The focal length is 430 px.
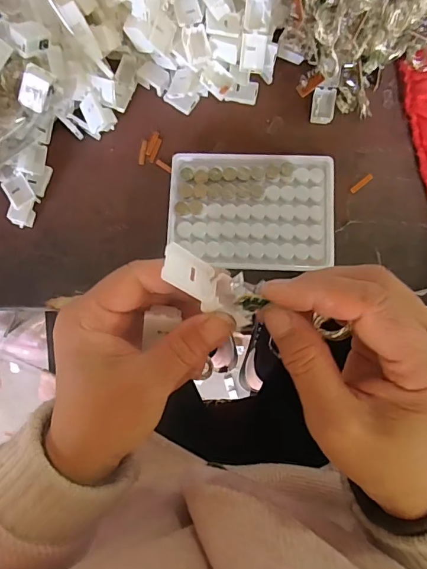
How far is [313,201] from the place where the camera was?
0.346 metres

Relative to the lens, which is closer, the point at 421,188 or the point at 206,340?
the point at 206,340

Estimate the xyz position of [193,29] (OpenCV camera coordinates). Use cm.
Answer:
(-1.6, -20.2, 34.2)

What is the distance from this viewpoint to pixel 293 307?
187 millimetres

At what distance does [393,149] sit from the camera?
1.182ft

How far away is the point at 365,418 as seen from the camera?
18.4 cm

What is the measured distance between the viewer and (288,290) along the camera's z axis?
0.187 meters

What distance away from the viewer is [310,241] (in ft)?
1.120

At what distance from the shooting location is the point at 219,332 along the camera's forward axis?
20.4 centimetres

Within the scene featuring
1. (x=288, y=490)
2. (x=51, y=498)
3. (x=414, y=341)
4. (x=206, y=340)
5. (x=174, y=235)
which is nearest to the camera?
(x=414, y=341)

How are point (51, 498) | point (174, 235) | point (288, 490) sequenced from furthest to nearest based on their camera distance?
point (174, 235), point (288, 490), point (51, 498)

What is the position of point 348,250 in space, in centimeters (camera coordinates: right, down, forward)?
(10.6, -2.7, 34.0)

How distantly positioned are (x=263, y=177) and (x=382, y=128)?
4.42 inches

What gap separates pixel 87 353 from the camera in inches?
8.36

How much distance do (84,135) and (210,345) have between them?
255 mm

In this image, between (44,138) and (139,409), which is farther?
(44,138)

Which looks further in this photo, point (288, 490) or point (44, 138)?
point (44, 138)

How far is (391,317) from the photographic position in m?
0.173

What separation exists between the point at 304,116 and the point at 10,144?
23.4cm

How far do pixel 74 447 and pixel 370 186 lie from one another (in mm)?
292

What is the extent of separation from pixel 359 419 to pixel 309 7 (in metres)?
0.301

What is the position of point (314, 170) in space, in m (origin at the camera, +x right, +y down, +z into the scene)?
(0.082, -0.093, 0.350)
